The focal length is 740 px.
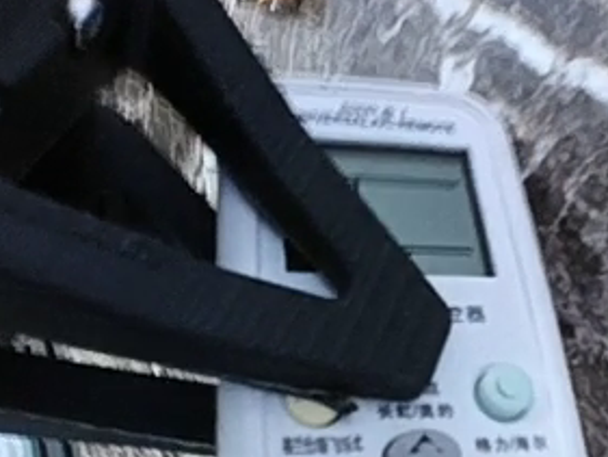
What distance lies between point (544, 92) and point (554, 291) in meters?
0.036

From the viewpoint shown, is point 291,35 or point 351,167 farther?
point 291,35

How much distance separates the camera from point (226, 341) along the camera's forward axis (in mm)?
82

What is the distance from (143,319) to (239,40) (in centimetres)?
4.1

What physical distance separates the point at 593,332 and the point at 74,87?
8.6 centimetres

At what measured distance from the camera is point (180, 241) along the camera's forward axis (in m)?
0.122

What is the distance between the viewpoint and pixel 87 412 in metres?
0.100

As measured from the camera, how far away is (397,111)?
0.123 m

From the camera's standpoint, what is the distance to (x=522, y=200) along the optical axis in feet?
0.375

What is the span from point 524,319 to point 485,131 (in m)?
0.037

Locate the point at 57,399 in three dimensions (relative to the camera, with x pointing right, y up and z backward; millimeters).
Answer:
(-35, -24, -100)

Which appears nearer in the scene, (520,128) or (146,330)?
(146,330)

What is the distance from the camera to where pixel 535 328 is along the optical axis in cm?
10.0

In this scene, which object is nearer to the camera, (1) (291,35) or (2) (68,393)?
(2) (68,393)

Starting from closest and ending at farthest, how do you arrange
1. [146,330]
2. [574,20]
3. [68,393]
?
[146,330] < [68,393] < [574,20]

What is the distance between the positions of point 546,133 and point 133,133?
0.073m

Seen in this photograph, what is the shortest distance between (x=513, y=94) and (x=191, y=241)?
0.063 meters

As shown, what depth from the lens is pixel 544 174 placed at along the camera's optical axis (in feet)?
0.405

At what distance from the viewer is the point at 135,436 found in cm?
10.0

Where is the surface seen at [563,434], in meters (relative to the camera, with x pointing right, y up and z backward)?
(0.034, -0.027, -0.091)

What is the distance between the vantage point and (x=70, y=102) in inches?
3.71

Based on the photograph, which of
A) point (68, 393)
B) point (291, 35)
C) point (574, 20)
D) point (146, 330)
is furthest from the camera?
point (291, 35)

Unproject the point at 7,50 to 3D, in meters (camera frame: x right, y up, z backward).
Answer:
(-0.035, 0.021, -0.081)
